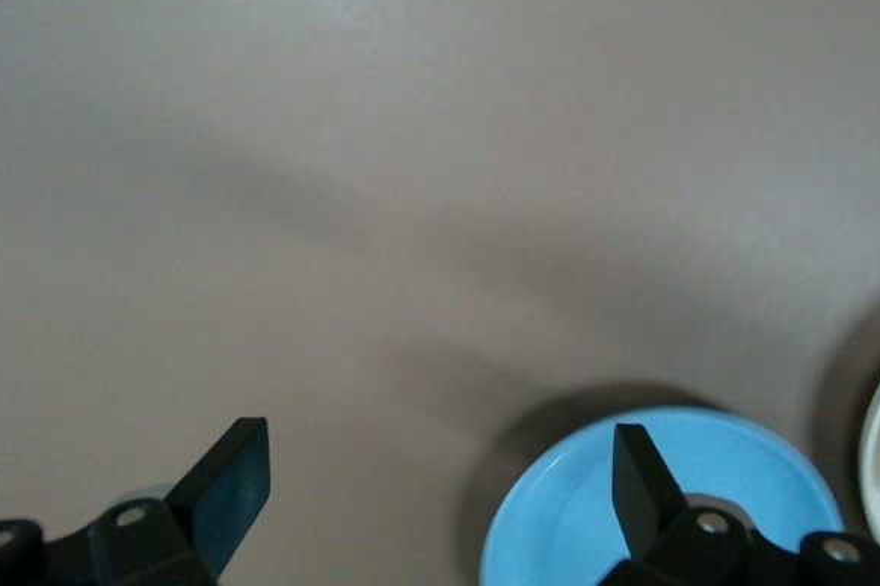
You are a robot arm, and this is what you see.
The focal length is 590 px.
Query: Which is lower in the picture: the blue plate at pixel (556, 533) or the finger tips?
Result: the blue plate at pixel (556, 533)
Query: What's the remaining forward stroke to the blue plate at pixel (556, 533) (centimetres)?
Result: 16.0
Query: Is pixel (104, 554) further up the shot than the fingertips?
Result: no
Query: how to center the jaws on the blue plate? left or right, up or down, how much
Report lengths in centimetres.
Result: 5.5 right, 12.7 down
